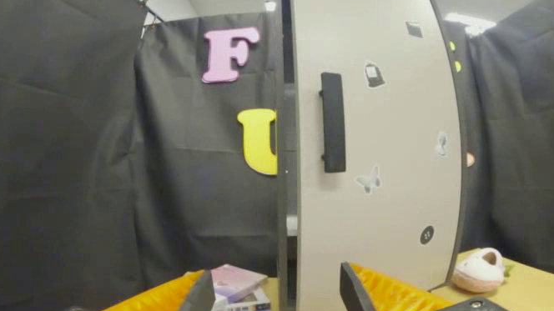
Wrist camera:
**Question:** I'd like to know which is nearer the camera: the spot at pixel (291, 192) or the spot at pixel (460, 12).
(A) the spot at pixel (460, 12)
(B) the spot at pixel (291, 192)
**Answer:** B

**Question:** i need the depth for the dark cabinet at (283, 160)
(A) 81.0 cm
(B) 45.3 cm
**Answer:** B

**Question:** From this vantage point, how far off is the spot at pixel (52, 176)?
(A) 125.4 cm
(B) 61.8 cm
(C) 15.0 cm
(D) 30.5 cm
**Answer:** B

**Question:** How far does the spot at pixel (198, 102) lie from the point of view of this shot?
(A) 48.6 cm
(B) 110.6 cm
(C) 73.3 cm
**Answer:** B

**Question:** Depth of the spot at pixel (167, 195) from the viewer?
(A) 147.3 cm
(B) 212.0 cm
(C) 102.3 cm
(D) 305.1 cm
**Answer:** C

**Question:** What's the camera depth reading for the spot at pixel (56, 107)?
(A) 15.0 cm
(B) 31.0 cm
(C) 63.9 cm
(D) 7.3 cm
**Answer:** C

